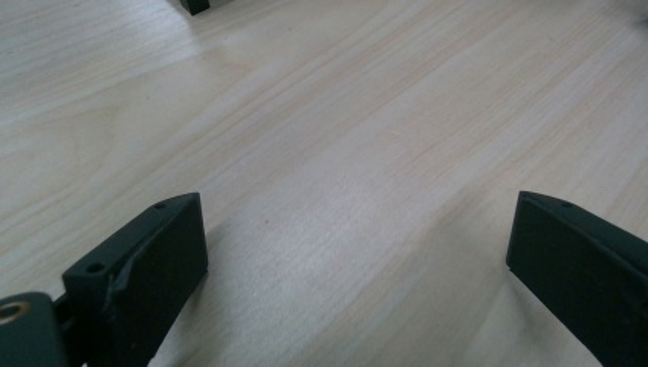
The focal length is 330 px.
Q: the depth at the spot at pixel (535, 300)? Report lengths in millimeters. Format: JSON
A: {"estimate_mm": 100}
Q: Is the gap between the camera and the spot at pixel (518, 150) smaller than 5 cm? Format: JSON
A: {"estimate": false}
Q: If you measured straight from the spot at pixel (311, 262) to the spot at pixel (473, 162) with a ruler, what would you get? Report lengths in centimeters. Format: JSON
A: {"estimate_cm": 7.0}
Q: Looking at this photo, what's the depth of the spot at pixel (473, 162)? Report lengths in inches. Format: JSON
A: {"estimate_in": 4.8}
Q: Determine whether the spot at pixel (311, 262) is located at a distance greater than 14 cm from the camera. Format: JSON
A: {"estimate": false}
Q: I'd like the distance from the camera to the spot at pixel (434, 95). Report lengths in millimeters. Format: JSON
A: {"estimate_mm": 137}
